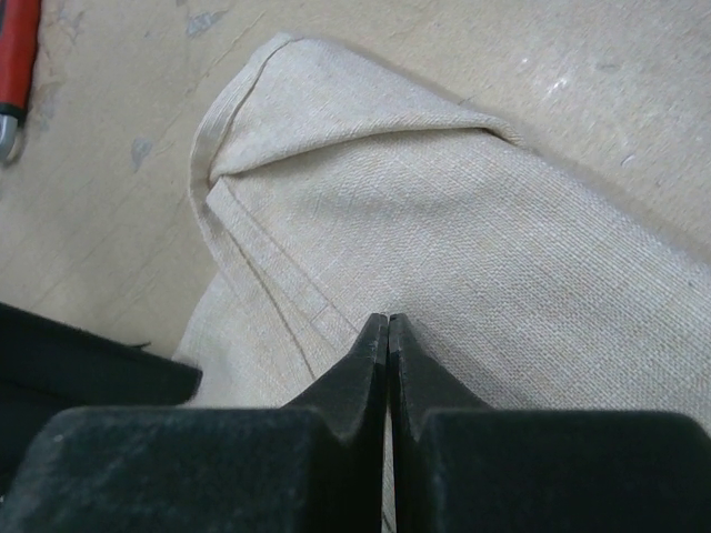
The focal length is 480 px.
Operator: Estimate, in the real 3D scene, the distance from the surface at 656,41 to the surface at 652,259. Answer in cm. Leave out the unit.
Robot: 6.3
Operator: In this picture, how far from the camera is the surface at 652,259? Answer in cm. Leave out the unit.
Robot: 11.5
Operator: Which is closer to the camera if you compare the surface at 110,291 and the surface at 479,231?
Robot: surface at 479,231
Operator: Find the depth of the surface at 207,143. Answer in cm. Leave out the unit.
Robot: 20.3
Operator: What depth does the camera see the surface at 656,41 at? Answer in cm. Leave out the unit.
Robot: 12.7
